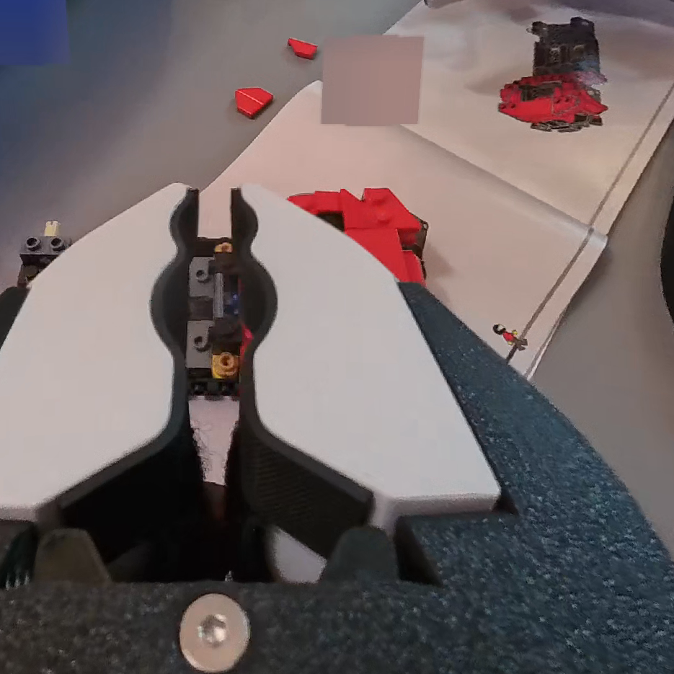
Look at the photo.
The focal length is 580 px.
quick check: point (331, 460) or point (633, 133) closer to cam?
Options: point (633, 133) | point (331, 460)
point (331, 460)
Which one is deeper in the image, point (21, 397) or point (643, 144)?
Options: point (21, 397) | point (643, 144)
point (643, 144)
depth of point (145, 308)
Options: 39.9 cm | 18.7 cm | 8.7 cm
8.7 cm
